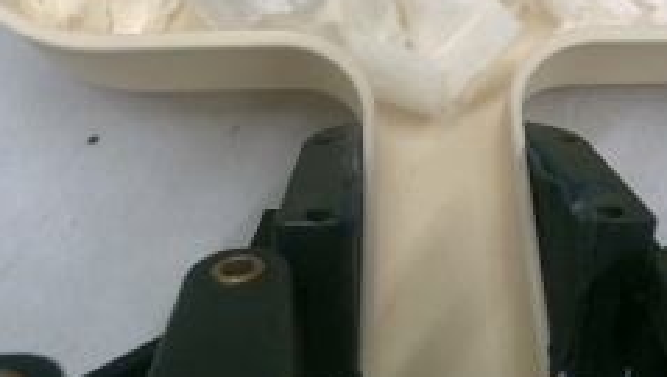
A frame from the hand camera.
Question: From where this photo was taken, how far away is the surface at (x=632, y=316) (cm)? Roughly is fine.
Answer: 7 cm.

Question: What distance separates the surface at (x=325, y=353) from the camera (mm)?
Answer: I'd say 77 mm.

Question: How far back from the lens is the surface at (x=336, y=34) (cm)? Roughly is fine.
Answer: Somewhere near 10 cm.

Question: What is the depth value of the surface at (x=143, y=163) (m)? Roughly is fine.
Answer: Somewhere near 0.13 m.

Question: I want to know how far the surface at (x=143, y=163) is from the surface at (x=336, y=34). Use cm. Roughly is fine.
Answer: My estimate is 5 cm.

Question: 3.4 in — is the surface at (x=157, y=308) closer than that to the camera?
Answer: No

